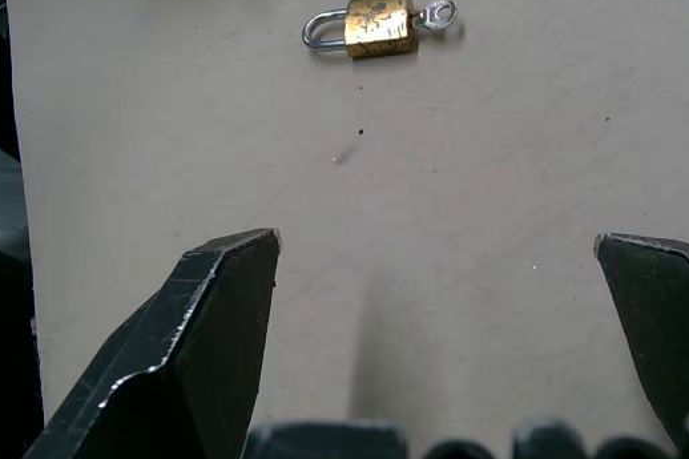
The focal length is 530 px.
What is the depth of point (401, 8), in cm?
18.3
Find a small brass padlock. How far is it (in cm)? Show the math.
Pixel: (383, 23)
Endpoints: (302, 34), (455, 15)
Size in pixels = sqrt((455 - 302)**2 + (34 - 15)**2) = 154 px
Actual size ~ 5.5 cm
Distance from the camera = focal length * actual size / size in pixels = 530 * 5.5 / 154 = 18.9 cm
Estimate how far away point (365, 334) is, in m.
0.136
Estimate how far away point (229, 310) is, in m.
0.073
